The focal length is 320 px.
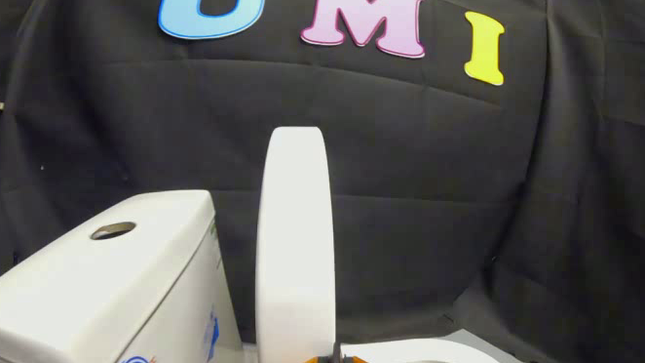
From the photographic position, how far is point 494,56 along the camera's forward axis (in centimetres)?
87.2

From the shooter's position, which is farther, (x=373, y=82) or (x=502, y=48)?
(x=502, y=48)

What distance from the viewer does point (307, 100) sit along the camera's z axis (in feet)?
2.494

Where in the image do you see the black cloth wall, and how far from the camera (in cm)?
(583, 188), 79.2 cm

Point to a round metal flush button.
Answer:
(114, 230)

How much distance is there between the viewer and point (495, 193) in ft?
3.172

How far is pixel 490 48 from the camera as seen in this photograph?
865 mm

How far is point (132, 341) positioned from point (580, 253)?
1.145m

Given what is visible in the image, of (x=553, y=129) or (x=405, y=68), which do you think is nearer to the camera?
(x=405, y=68)

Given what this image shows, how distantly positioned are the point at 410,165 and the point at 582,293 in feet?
2.480

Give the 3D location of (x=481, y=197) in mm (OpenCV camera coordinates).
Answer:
(518, 45, 952)

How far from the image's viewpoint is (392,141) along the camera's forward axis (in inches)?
32.56

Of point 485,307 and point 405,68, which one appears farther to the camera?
point 485,307

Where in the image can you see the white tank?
[103, 299]

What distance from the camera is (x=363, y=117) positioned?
797 millimetres

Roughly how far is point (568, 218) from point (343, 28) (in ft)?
3.151

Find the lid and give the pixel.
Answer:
(294, 246)

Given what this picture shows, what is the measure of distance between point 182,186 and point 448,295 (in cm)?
98.1

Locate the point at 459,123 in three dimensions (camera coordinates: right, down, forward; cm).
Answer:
(39.7, -20.8, 87.1)

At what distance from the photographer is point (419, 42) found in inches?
31.74

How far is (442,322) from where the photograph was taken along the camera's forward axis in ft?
3.371
